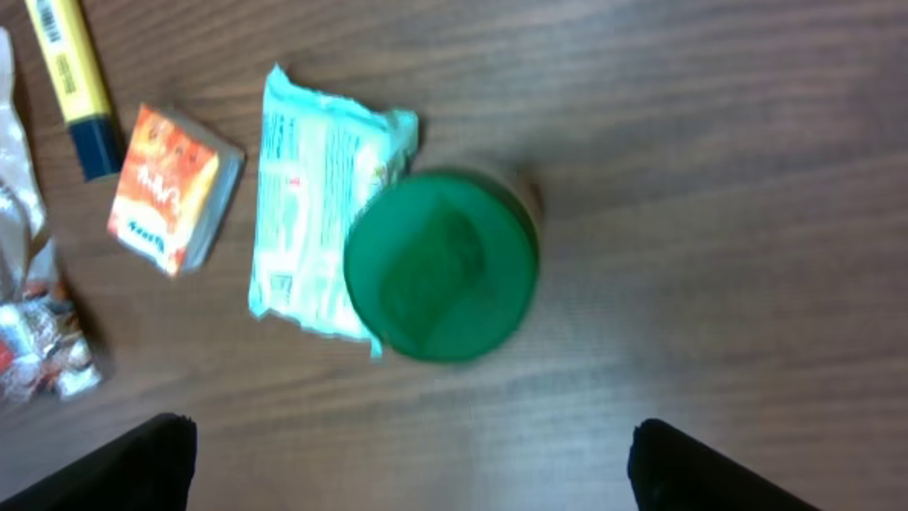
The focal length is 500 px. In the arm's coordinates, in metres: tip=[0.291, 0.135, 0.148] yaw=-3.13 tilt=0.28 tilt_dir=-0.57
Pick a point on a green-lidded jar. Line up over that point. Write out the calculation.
Green-lidded jar: pixel (441, 250)
Spot straight below the gripper: (468, 307)
Gap right in the image: about -0.010 m
Gap up in the image: about 0.019 m
Image right, in the arm's axes = (cos(yaw), sin(yaw)) = (cos(-3.13), sin(-3.13)) = (-1.000, -0.012)
Image up, in the arm's axes = (-sin(yaw), cos(yaw)) = (0.012, -1.000)
Move = gap right * image right + gap up * image up = -0.010 * (-1.000, -0.012) + 0.019 * (0.012, -1.000) = (0.010, -0.019) m
New position = tip + move = (0.291, 0.135) + (0.010, -0.019) = (0.301, 0.116) m
Length of the move = sqrt(0.010^2 + (-0.019)^2) = 0.021 m
Lined up to begin with (within 0.02 m)? 0.021 >= 0.02, so no
